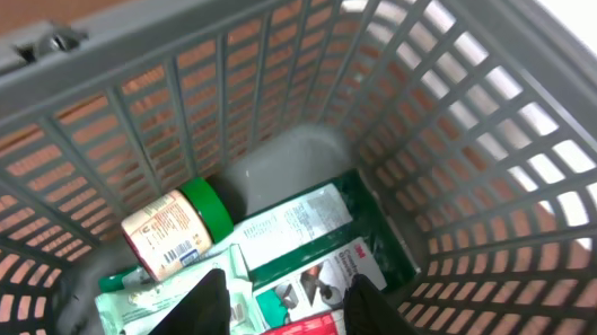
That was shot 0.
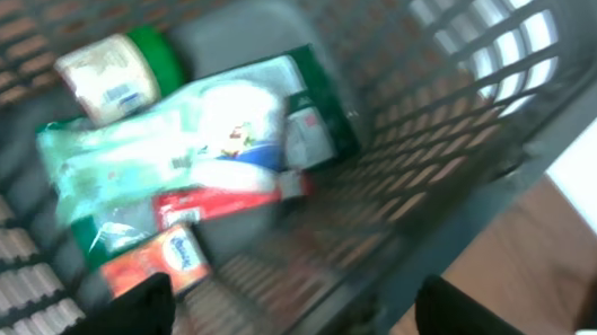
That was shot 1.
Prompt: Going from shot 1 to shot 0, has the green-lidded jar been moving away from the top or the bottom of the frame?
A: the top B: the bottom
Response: A: the top

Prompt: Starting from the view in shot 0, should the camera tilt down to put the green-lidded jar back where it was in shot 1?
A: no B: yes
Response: B: yes

